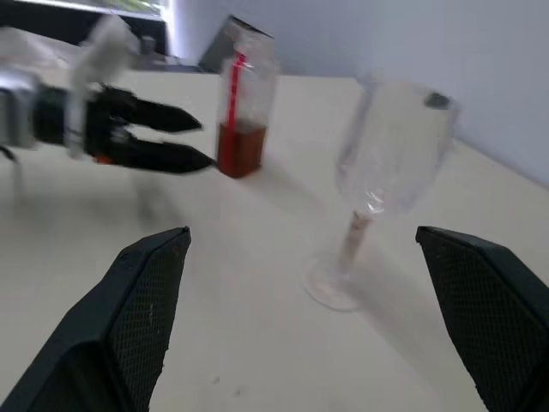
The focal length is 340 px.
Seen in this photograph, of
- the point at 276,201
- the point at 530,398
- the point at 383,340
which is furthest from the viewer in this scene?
the point at 276,201

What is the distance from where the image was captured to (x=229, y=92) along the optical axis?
1.182ft

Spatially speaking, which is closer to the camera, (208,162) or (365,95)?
(365,95)

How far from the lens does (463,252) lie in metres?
0.080

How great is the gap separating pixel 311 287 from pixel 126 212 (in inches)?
7.60

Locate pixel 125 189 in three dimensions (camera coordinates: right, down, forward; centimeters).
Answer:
(-15.5, -2.0, 36.3)

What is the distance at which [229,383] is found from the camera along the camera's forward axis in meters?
0.220

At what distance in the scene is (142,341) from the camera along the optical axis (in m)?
0.068

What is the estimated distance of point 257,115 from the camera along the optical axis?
0.378m

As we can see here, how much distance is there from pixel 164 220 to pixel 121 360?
0.938ft

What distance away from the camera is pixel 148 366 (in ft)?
0.232

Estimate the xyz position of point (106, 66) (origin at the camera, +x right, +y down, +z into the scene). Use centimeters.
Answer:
(-12.8, -11.2, 26.4)

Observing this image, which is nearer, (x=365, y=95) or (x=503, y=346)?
(x=503, y=346)

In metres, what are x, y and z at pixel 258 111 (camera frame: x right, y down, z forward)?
(-0.012, -0.107, 0.376)

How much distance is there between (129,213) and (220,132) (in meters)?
0.136

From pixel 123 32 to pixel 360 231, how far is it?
0.790 feet

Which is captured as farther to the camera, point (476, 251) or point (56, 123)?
point (56, 123)

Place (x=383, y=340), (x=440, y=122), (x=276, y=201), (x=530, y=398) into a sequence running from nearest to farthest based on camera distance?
(x=530, y=398)
(x=440, y=122)
(x=383, y=340)
(x=276, y=201)

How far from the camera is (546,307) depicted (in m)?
0.061

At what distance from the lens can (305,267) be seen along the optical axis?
31.9cm

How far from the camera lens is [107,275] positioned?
69 mm

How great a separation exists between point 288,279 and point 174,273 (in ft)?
0.738

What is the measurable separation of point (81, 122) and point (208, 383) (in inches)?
8.70
